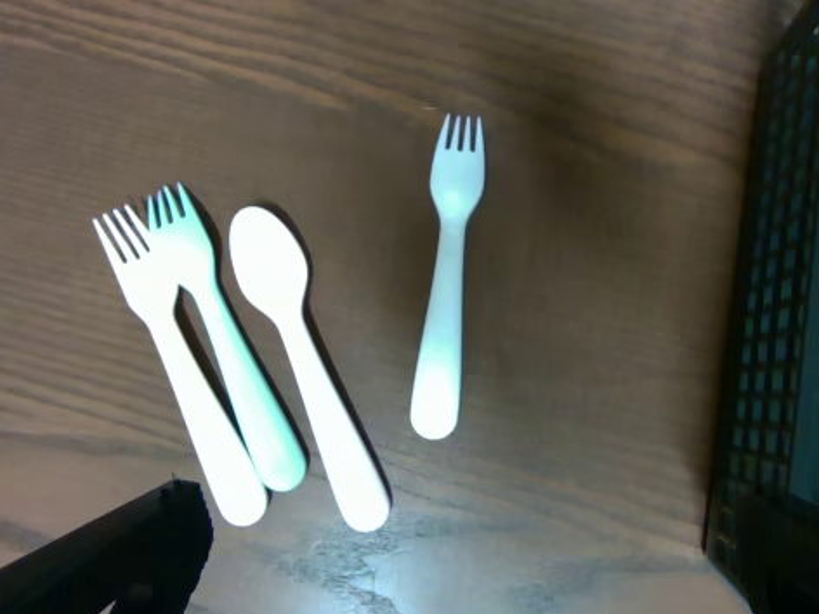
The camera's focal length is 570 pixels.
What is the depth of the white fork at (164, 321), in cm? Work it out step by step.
True size ≈ 16.7 cm
Edge pixels: (115, 211), (254, 523)
Size in the image = √((254 − 115)² + (523 − 211)²) = 342 px
Depth = focal length × true size ÷ size in the image = 570 × 16.7 ÷ 342 = 27.8 cm
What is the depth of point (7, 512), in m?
0.259
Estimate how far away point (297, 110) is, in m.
0.288
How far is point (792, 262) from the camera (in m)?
0.225
